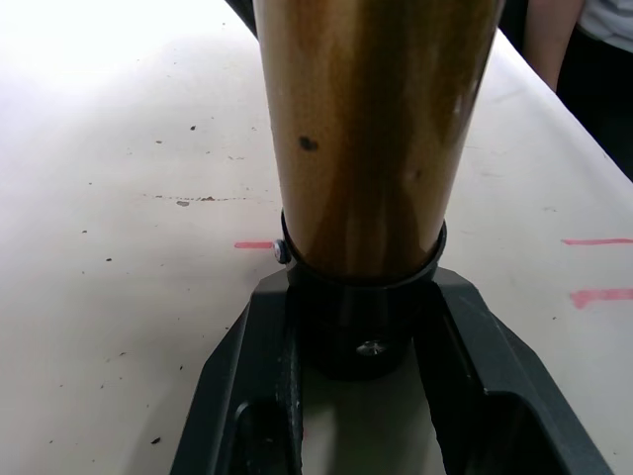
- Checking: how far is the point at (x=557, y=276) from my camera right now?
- 110mm
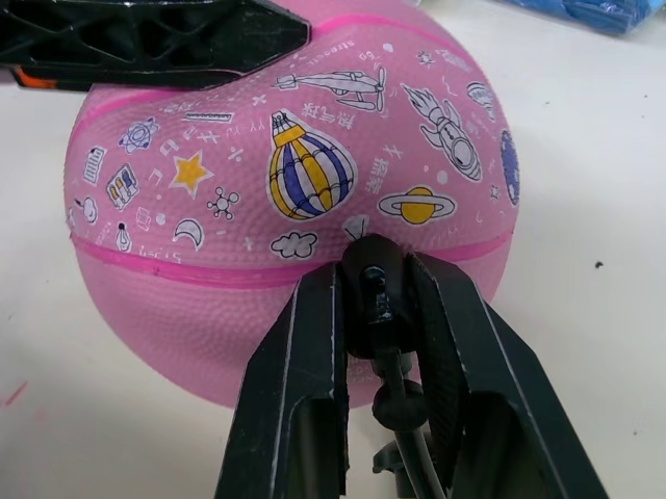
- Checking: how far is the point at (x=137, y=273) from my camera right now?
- 107mm
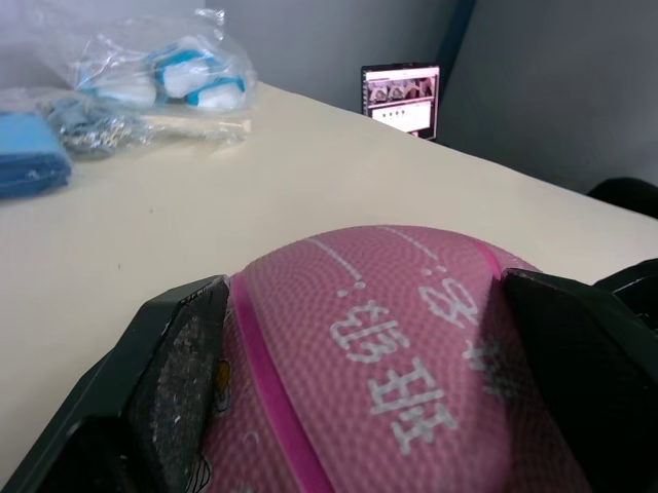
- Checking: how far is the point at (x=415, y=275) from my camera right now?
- 92mm
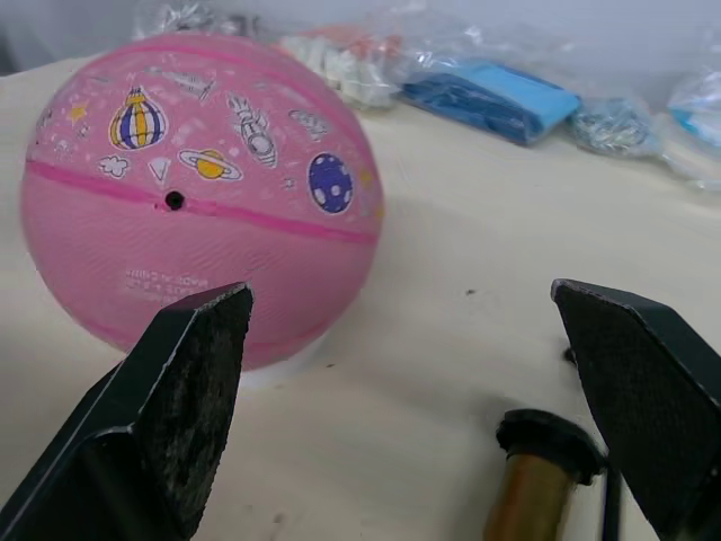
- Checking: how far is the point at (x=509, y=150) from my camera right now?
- 494mm
